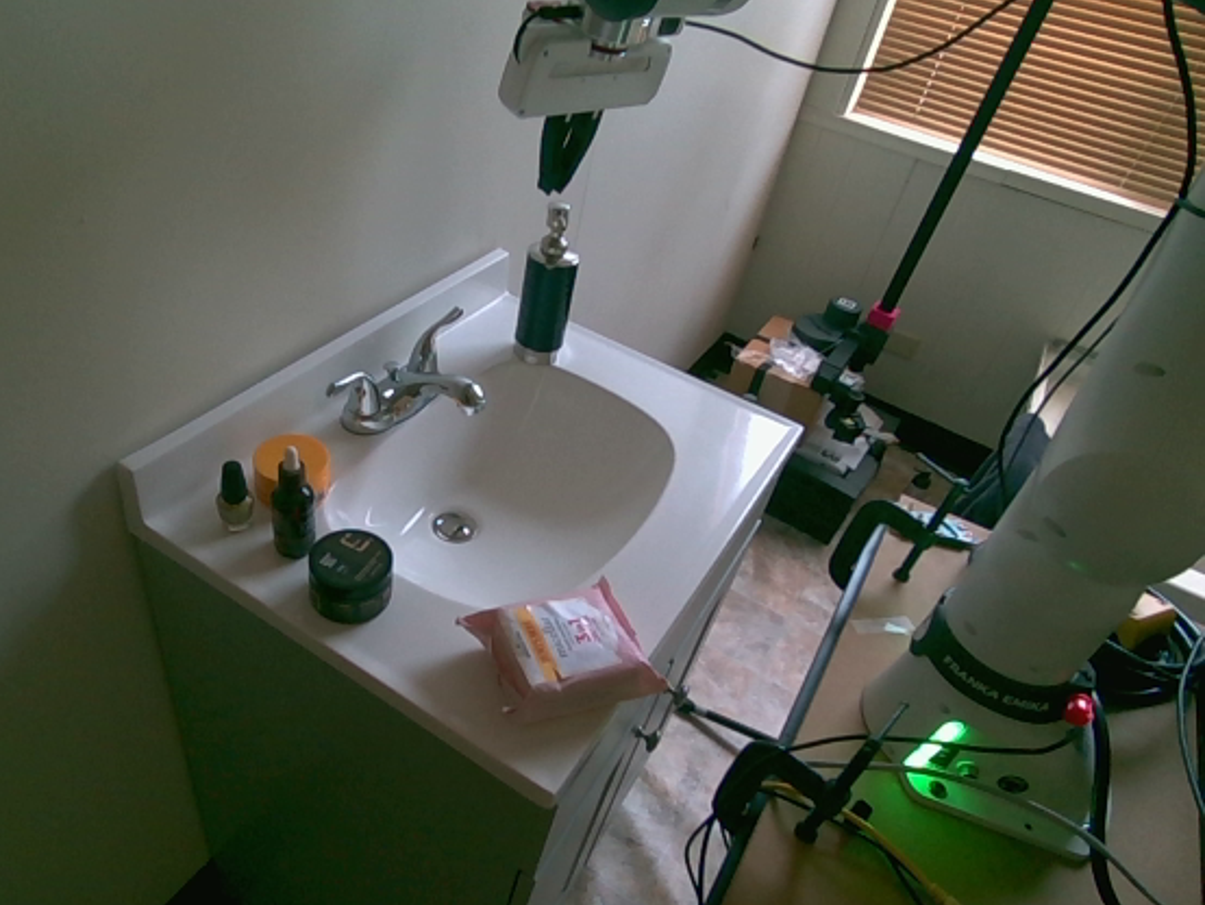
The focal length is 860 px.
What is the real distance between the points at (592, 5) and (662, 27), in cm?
18.3
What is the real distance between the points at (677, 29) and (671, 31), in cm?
1.0
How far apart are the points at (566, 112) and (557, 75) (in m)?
0.055
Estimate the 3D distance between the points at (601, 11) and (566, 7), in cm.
13.8
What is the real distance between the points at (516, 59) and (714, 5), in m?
0.185
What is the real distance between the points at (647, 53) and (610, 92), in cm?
5.4
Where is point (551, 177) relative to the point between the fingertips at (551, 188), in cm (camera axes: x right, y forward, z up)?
-0.1, -3.0, 0.1
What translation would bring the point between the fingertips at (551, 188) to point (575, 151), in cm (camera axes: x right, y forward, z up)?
2.5, -3.0, 2.9
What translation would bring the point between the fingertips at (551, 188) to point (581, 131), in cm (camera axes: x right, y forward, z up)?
3.0, -4.6, 4.3
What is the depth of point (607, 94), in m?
0.885
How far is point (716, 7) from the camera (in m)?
0.729
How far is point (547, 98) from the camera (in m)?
0.837
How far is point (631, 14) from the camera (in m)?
0.679
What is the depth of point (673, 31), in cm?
85.6
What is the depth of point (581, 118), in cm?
91.1
